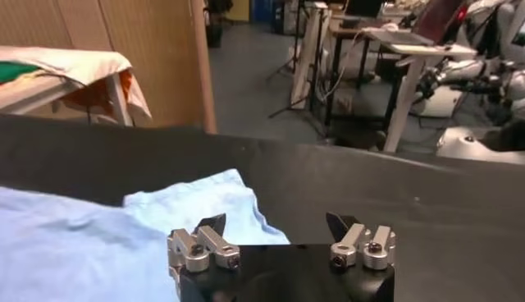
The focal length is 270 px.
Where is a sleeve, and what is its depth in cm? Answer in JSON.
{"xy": [193, 201], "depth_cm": 36.7}
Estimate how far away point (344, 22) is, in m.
2.11
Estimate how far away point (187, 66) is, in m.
1.84
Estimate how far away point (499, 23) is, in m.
1.45
